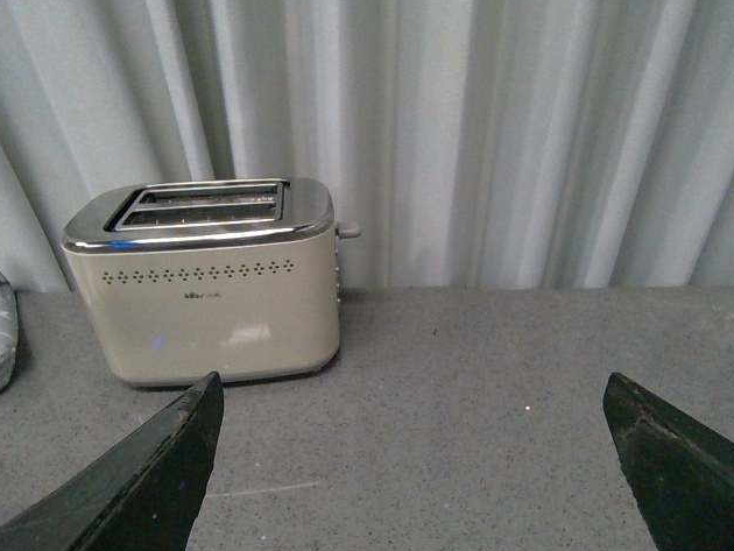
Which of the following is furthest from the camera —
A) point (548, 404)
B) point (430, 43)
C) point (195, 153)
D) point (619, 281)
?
point (619, 281)

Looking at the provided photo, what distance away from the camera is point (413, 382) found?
50.5 cm

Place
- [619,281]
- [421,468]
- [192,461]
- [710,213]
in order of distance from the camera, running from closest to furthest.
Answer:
1. [192,461]
2. [421,468]
3. [710,213]
4. [619,281]

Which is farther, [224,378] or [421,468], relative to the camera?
[224,378]

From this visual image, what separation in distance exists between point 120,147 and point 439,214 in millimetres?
414

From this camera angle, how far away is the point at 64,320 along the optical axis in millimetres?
610

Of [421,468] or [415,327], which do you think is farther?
[415,327]

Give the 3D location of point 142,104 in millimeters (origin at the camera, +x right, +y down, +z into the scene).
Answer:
(-276, -211, 569)

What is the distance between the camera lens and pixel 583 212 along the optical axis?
2.166 feet

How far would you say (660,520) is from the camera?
8.3 centimetres

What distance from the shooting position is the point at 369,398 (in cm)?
48.4

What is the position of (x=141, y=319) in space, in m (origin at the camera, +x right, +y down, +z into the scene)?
(-0.214, 0.042, 0.437)

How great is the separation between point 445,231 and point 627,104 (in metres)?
0.271

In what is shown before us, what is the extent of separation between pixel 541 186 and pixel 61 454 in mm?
614

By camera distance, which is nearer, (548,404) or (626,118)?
(548,404)

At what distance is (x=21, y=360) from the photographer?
21.32 inches

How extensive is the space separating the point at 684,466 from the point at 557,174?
58.0 cm

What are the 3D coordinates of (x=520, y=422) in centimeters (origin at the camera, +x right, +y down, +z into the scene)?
(15.1, 14.5, 45.4)

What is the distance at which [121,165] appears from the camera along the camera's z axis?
1.898 ft

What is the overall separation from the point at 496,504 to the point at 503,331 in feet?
0.817

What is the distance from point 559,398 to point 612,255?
0.281 m

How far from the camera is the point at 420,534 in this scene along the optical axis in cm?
35.7

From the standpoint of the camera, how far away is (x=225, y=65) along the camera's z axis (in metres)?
0.539
